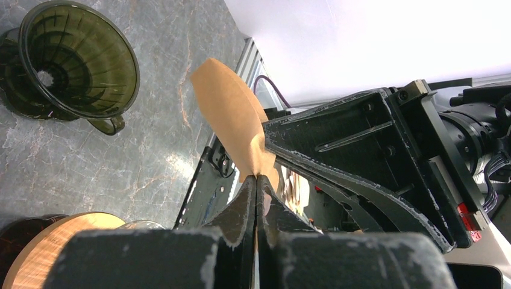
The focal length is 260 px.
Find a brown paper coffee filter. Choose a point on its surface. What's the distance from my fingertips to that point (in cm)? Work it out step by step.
Where the fingertips would meet: at (256, 178), depth ≈ 14.9 cm
Brown paper coffee filter: at (229, 105), depth ≈ 14.7 cm
Ahead = object depth − fingertip depth = 14.7 − 14.9 = -0.2 cm
Right of the fingertips ≈ -1.5 cm
Down from the fingertips ≈ -4.1 cm
Total distance = √(ahead² + right² + down²) = √((-0.2)² + (-1.5)² + (-4.1)²) = 4.4 cm
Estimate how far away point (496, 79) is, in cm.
68.8
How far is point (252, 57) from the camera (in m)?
0.73
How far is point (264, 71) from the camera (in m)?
0.81
